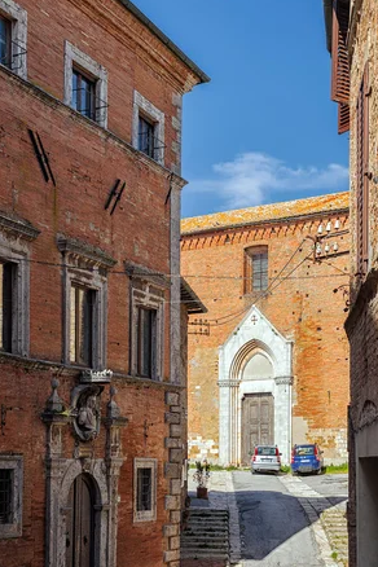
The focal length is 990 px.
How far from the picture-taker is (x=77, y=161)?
1803 centimetres

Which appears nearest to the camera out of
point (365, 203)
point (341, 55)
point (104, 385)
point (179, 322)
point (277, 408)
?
point (365, 203)

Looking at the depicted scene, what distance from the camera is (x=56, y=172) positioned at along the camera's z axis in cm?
1731

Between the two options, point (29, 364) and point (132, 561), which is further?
point (132, 561)

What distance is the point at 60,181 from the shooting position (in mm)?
17423

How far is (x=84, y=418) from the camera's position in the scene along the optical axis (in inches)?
691

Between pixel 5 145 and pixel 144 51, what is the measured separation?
19.3ft

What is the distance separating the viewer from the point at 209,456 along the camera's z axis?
41.5 m

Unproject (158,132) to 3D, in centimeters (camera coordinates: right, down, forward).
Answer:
(-66, -327, 2144)

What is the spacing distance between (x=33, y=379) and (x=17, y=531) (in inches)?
93.9

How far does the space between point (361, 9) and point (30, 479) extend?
915 centimetres

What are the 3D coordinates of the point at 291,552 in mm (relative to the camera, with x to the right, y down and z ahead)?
(2391, 6233, 23290)

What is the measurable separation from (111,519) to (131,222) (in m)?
5.80

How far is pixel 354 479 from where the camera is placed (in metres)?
11.6

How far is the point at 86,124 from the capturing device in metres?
18.3

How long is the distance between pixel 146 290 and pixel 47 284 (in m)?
3.92

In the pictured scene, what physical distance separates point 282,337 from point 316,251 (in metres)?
3.72

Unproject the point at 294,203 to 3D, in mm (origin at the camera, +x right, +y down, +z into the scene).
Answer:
(4455, -3361, 41792)

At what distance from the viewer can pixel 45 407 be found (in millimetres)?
16630

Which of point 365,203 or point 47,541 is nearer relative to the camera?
point 365,203

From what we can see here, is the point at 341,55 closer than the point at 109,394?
Yes

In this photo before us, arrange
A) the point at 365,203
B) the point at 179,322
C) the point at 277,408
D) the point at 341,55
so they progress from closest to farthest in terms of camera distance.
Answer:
1. the point at 365,203
2. the point at 341,55
3. the point at 179,322
4. the point at 277,408

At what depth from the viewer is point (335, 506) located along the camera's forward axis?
2763 cm
